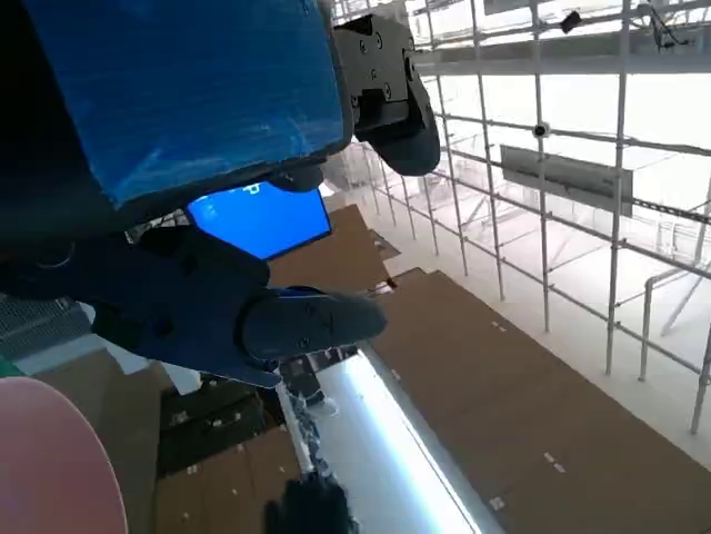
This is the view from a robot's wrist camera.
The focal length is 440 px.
**Question:** How far is the surface at (212,458) away from the surface at (277,478)?
**Answer:** Close to 0.45 meters.

**Question:** How far is the surface at (622,241) away from the surface at (241,414)?
**Answer:** Close to 2.65 meters.

**Question:** How far is the surface at (630,28) away from the surface at (260,437)?
**Answer:** Close to 2.94 meters.

